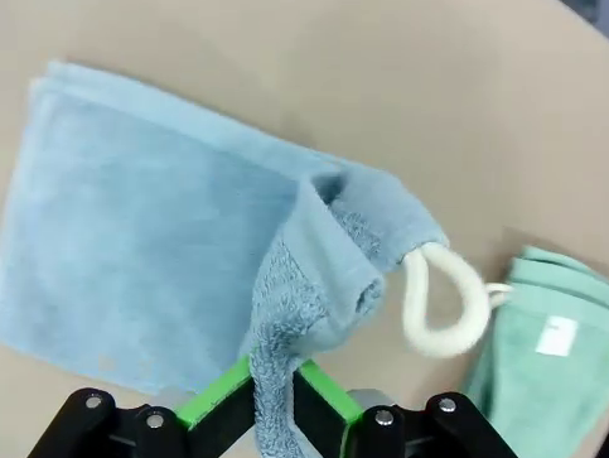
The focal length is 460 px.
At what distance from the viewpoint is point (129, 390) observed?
10.56 inches

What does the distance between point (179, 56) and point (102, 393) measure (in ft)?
0.647

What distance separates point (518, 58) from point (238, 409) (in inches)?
11.75

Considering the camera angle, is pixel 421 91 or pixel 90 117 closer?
pixel 90 117

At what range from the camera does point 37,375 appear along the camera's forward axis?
25.3cm

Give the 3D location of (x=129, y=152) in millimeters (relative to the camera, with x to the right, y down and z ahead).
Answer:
(-99, -43, 243)

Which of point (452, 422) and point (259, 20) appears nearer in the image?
point (452, 422)

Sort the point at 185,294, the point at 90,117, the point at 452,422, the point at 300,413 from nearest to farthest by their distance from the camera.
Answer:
the point at 452,422 → the point at 300,413 → the point at 90,117 → the point at 185,294

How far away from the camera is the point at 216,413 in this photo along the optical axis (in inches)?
4.35

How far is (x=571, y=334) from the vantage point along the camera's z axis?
0.314 m

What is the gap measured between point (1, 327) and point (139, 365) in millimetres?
95

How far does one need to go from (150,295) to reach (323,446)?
176mm

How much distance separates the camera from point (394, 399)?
0.312 meters

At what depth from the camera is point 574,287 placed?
12.16 inches

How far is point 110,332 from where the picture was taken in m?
0.259

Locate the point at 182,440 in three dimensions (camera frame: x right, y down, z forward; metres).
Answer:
(-0.027, 0.048, 0.094)

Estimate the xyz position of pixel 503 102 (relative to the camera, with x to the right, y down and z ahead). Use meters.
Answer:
(0.141, -0.088, 0.293)

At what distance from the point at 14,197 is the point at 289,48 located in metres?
0.186

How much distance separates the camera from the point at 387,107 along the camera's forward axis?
274 mm

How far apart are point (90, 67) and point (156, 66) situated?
0.130 feet

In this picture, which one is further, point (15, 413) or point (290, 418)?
point (15, 413)

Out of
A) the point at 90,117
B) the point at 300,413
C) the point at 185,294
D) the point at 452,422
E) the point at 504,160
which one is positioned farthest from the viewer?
the point at 504,160

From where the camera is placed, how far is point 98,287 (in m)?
0.252
